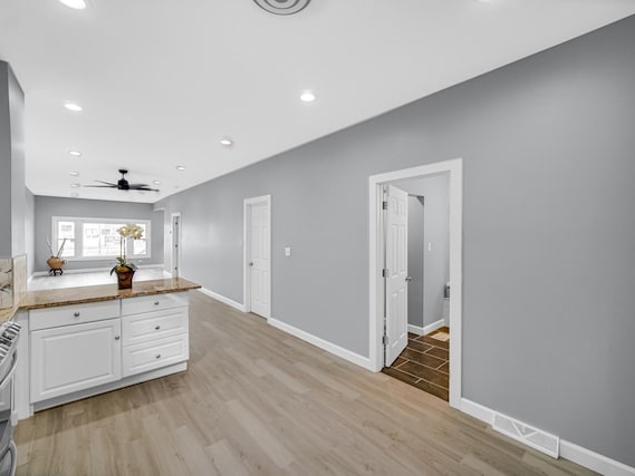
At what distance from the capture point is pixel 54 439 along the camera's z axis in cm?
196

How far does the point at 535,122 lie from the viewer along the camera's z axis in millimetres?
2005

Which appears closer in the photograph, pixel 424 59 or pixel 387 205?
pixel 424 59

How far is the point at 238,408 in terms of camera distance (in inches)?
93.4

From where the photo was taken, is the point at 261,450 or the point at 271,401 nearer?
the point at 261,450

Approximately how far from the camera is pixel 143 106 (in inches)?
110

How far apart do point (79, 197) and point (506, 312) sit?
1225cm

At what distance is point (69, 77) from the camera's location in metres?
2.26

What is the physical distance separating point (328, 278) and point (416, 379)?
1404 millimetres

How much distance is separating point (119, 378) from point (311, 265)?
7.45ft

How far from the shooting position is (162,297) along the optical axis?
2.82m

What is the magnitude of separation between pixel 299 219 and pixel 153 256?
30.7 ft

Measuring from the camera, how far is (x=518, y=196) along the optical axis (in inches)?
82.1

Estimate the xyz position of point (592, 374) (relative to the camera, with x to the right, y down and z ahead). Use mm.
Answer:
(1661, 826, 1802)

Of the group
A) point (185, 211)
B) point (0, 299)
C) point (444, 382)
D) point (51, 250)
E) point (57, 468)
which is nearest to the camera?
point (57, 468)

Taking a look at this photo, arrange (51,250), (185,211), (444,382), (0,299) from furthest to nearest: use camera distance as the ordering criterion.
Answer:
1. (51,250)
2. (185,211)
3. (444,382)
4. (0,299)

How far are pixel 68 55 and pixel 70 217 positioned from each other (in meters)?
10.2

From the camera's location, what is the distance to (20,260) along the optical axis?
232cm

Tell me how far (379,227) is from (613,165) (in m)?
1.71

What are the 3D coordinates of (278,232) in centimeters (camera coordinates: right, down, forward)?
(-59, -8, 437)

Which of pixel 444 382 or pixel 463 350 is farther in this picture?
pixel 444 382

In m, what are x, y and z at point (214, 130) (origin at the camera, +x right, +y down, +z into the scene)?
(-1.23, -1.28, 3.45)

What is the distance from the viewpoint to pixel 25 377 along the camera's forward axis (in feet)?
7.06
